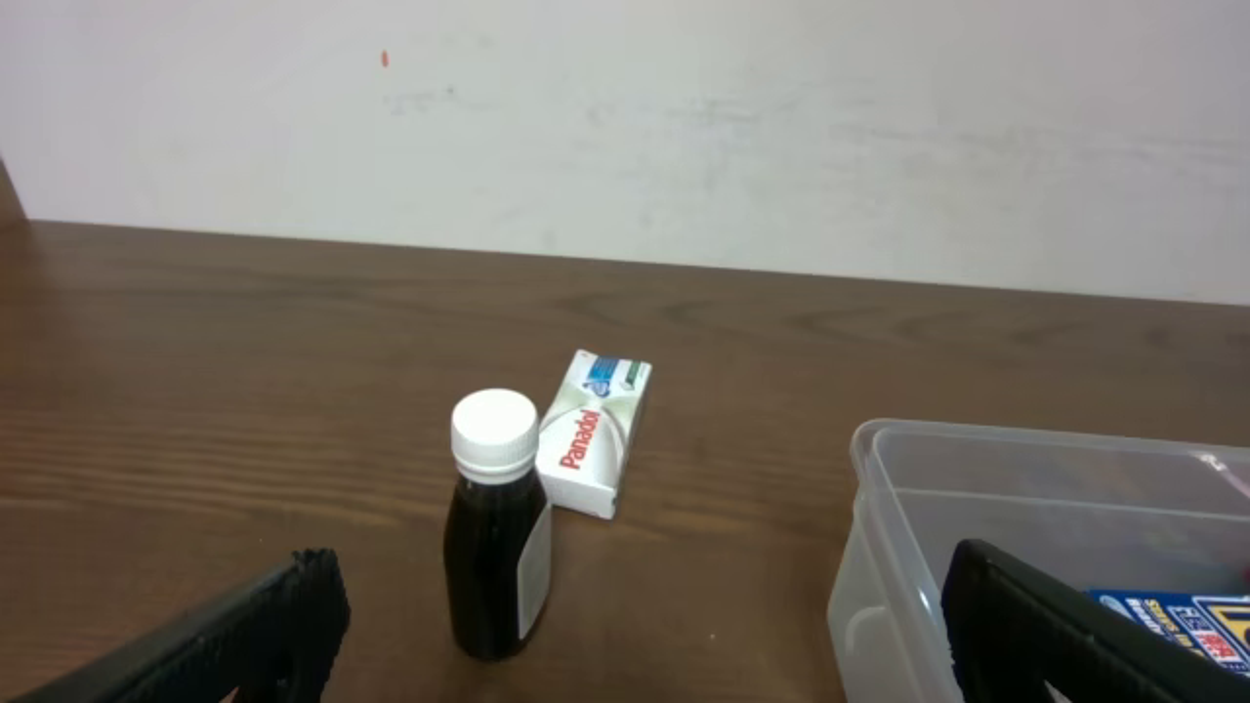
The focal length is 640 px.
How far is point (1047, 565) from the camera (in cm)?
27.8
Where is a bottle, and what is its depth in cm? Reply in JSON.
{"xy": [497, 537], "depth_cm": 22.4}
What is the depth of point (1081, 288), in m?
0.626
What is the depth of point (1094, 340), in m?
0.555
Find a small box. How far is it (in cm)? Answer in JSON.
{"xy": [588, 428], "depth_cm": 34.7}
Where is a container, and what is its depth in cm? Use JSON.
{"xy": [1118, 510], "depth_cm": 26.6}
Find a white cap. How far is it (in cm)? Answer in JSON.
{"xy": [497, 413], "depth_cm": 22.0}
